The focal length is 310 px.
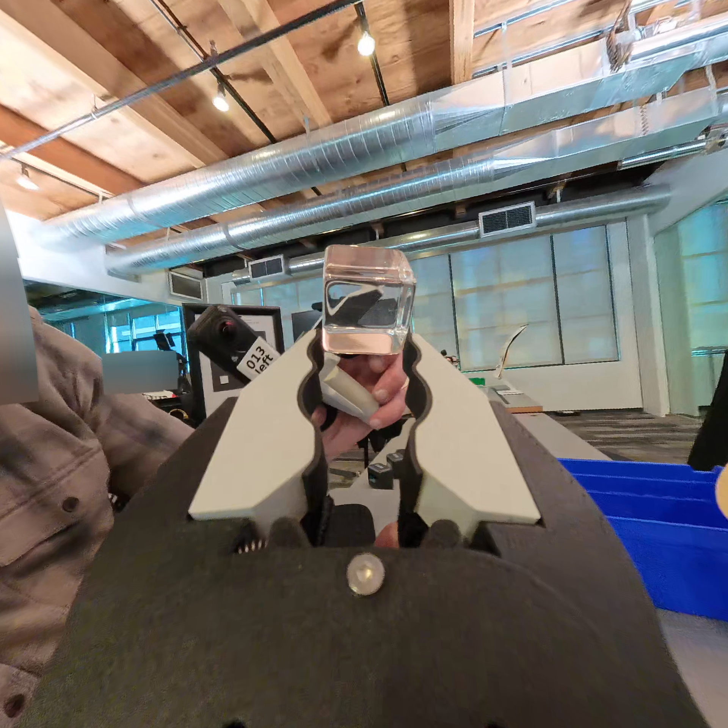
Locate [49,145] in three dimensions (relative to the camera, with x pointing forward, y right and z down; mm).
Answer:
(2804, -2888, -2007)

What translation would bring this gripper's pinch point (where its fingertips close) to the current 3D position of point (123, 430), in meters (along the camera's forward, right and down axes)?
(0.214, -0.289, 0.095)

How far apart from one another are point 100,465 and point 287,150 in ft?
10.067

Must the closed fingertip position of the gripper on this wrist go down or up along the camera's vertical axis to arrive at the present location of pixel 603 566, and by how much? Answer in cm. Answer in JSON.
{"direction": "down", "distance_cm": 5.1}

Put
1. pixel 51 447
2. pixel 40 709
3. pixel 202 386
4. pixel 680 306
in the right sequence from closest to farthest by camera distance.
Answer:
pixel 40 709, pixel 51 447, pixel 202 386, pixel 680 306

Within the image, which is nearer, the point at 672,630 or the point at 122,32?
the point at 672,630

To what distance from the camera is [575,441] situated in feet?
3.729

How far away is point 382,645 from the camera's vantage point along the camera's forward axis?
0.139ft

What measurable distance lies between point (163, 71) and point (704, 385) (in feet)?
21.588

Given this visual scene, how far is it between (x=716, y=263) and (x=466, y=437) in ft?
20.516

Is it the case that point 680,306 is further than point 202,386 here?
Yes

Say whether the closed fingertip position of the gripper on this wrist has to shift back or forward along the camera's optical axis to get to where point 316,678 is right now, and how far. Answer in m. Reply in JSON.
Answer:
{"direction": "back", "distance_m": 0.113}

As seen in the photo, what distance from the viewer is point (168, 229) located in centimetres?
425.4

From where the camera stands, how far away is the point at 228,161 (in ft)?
9.340

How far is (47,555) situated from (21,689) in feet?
0.281

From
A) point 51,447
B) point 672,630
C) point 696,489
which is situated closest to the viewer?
point 51,447

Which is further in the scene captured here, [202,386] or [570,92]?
[570,92]

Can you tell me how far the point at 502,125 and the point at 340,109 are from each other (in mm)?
1502

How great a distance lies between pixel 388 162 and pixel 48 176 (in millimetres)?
3573

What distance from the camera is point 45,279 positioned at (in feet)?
11.991

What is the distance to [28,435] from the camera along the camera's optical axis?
27.5 centimetres

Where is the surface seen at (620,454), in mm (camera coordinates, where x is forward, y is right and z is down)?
(2812, 2361, 829)

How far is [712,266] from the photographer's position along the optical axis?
13.308 ft

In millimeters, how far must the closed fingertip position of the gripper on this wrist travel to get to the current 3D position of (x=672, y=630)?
451

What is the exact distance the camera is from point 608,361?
14.581 ft

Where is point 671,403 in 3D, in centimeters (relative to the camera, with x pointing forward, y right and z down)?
(402.9, 405.9, 52.3)

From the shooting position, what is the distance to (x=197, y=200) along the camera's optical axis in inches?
120.45
